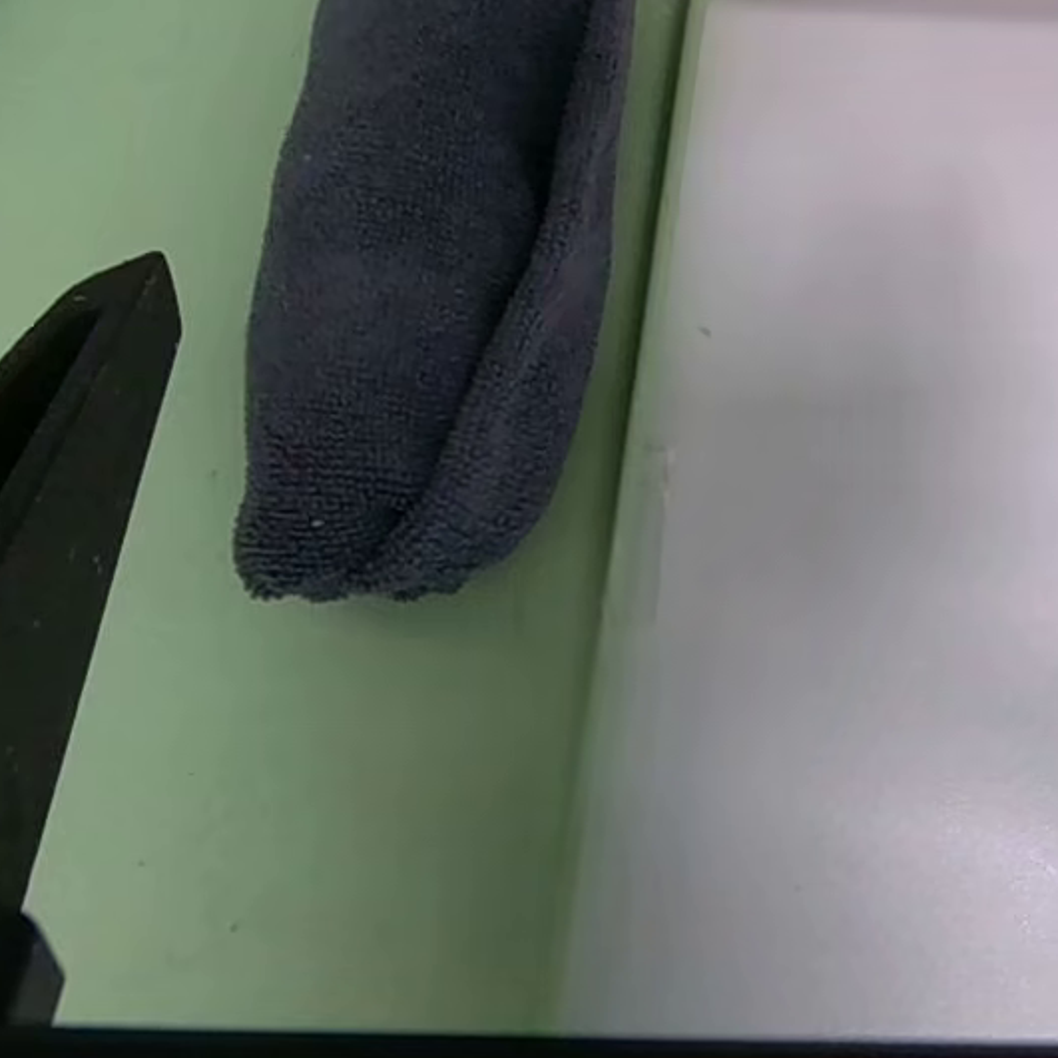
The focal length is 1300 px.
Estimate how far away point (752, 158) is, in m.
0.240
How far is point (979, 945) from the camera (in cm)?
20.4
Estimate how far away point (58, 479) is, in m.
0.096
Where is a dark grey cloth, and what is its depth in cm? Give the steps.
Location: (441, 200)
Edge pixels: (276, 180), (610, 241)
Apparent size = √((610 − 276)² + (241 − 180)²) = 340 px
Real size ≈ 5.2 cm
Distance from the camera = focal length × real size ÷ apparent size = 1300 × 5.2 ÷ 340 = 19.9 cm
